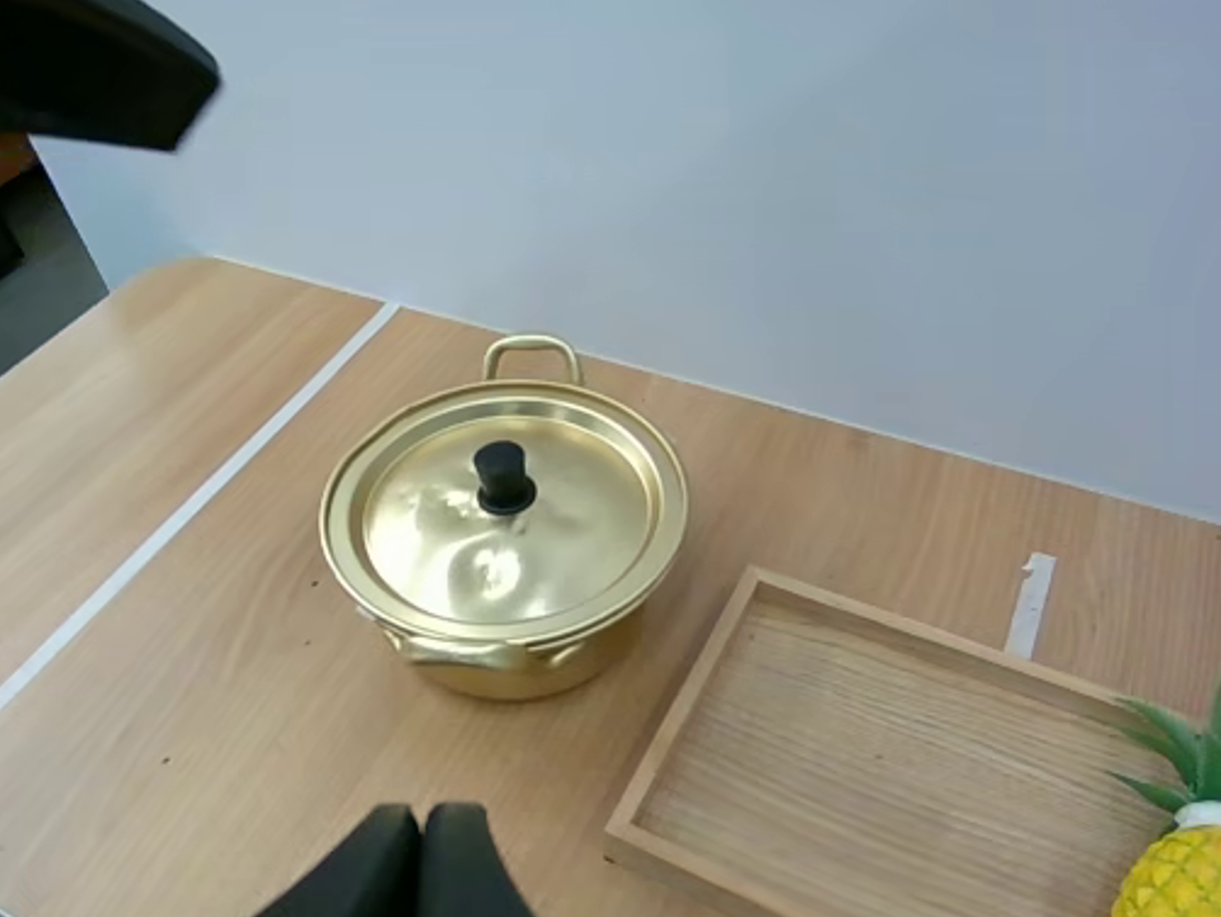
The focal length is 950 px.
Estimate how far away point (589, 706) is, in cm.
44.9
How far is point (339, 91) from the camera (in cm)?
55.9
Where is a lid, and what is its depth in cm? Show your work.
Location: (507, 512)
Edges: (322, 510), (684, 510)
Apparent size = 684 - 322 = 362 px
Real size ≈ 16.9 cm
Distance = focal length × real size / apparent size = 950 × 16.9 / 362 = 44.4 cm
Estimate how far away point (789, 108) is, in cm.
43.9
